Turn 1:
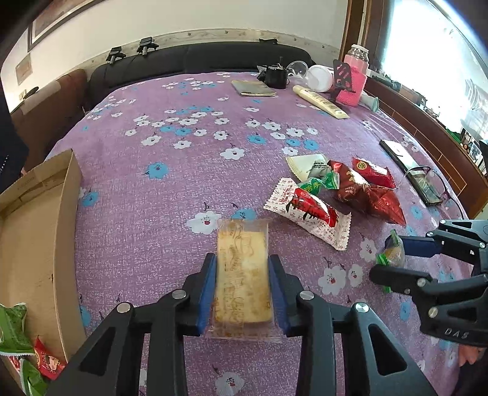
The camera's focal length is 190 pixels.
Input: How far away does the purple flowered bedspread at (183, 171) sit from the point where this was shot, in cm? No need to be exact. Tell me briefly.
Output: It's 18 centimetres away.
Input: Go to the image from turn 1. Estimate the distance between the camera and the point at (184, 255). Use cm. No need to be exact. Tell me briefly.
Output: About 13 centimetres from the camera.
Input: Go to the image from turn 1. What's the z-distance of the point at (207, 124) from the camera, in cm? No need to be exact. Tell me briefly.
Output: I'd say 24 centimetres.
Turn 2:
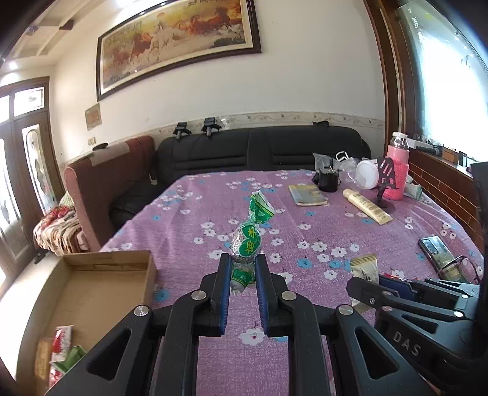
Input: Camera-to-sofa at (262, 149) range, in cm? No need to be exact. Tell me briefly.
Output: 137 centimetres.
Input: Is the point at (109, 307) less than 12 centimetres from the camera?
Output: No.
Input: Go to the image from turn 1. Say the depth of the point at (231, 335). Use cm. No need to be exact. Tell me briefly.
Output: Looks like 10 centimetres.
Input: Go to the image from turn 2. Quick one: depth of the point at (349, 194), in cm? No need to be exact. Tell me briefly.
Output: Roughly 41 centimetres from the viewpoint.
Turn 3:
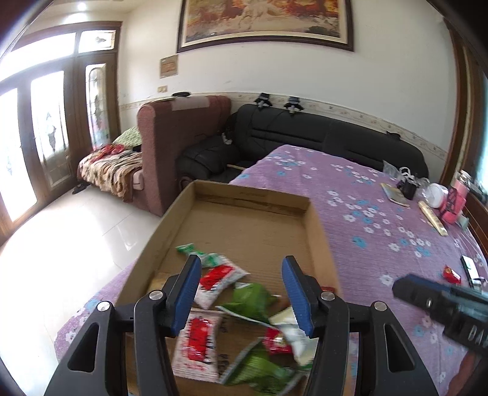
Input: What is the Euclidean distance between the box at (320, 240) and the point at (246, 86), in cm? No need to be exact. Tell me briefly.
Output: I get 183 centimetres.
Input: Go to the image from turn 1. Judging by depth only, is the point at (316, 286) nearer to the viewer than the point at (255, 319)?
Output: No.
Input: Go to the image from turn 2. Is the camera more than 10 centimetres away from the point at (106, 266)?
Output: Yes.
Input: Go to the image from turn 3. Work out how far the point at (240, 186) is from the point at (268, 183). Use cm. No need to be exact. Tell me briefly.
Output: About 11 centimetres.
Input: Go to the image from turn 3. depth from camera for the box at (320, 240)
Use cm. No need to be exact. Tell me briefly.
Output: Roughly 23 centimetres from the viewpoint.
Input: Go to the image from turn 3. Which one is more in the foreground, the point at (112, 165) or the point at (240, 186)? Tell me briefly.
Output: I'd say the point at (240, 186).
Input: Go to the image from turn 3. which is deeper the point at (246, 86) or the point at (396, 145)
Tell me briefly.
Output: Probably the point at (246, 86).
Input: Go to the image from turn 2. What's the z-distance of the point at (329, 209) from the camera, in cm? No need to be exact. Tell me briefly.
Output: Estimated at 39 centimetres.
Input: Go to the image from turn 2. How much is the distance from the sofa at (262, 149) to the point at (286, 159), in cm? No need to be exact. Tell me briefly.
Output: Close to 20 centimetres.
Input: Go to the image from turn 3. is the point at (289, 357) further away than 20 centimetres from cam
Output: No.
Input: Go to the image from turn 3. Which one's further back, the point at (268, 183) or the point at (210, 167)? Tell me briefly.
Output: The more distant is the point at (210, 167).
